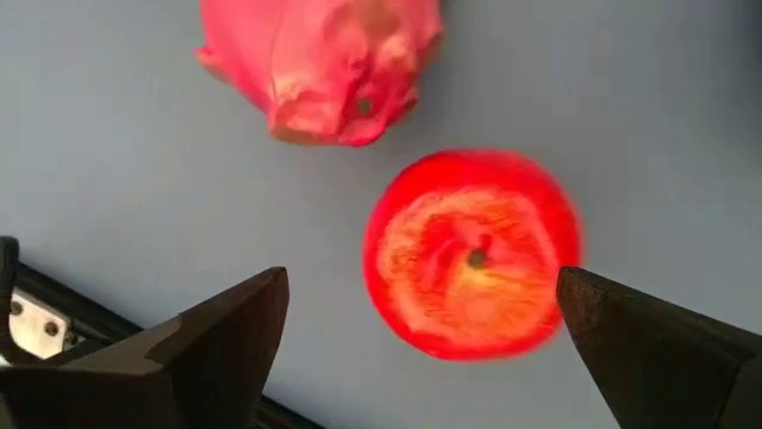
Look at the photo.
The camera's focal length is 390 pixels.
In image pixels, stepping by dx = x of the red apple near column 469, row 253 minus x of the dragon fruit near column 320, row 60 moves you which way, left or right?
right
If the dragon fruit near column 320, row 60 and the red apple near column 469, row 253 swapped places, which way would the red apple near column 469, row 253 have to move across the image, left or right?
left
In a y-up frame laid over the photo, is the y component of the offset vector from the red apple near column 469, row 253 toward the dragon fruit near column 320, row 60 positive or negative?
positive
